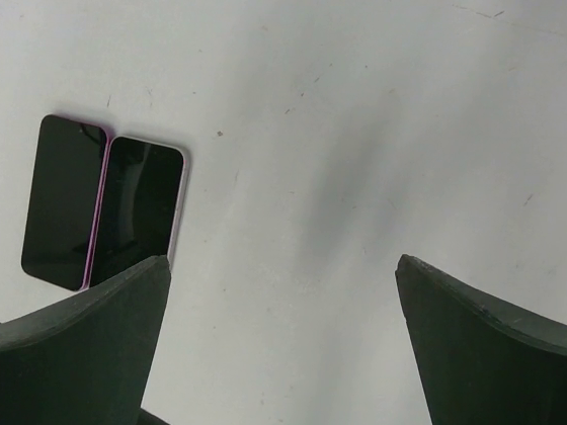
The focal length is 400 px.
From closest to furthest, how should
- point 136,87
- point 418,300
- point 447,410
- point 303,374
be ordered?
point 447,410 → point 418,300 → point 303,374 → point 136,87

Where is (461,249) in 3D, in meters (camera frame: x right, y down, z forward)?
(0.125, 0.026, 0.277)

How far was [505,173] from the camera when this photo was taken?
0.880 feet

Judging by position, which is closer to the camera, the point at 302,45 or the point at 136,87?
the point at 302,45

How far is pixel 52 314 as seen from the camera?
9.0 centimetres

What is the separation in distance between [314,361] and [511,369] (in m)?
0.248

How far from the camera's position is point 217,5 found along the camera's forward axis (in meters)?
0.309

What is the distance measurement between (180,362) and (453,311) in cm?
28.5

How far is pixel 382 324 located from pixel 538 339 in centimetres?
22.9

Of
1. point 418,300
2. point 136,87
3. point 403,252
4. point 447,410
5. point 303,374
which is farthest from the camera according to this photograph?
point 136,87

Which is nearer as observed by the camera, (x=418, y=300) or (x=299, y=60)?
(x=418, y=300)

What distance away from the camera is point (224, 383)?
32.4cm

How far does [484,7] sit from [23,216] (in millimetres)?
411

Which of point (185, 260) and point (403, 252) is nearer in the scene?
point (403, 252)

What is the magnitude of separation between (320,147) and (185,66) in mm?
128

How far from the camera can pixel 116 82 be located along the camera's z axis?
1.089 ft

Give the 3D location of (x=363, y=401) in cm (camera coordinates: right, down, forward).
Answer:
(6.2, 14.4, 29.8)

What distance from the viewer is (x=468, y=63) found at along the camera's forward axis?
270mm

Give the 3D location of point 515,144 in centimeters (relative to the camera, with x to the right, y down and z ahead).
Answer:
(15.7, -4.6, 26.6)

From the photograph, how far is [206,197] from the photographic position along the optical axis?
31.9 cm

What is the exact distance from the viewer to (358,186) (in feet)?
0.954

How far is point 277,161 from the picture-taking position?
30.4 centimetres

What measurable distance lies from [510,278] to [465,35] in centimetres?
17.0
